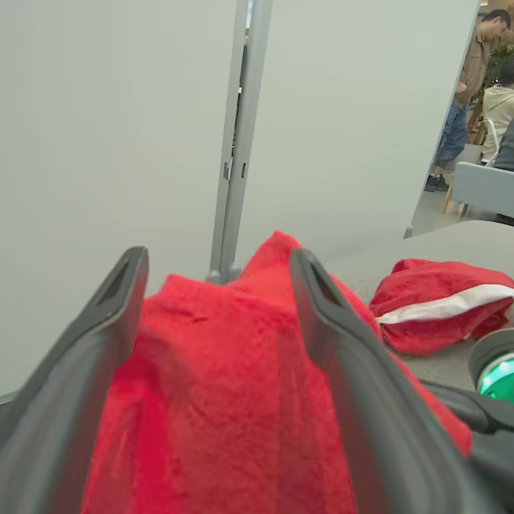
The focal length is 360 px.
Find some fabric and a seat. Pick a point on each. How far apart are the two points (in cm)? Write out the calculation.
Fabric: at (443, 303), depth: about 42.2 cm
Seat: at (511, 193), depth: about 231.2 cm
Offset across the image: about 178.2 cm
Depth offset = 231.2 - 42.2 = 189.0 cm
Distance = sqrt(offset across the image^2 + depth offset^2) = sqrt(178.2^2 + 189.0^2) = 259.8 cm
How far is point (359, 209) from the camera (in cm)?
114.8
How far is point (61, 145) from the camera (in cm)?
55.6
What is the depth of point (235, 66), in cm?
69.2
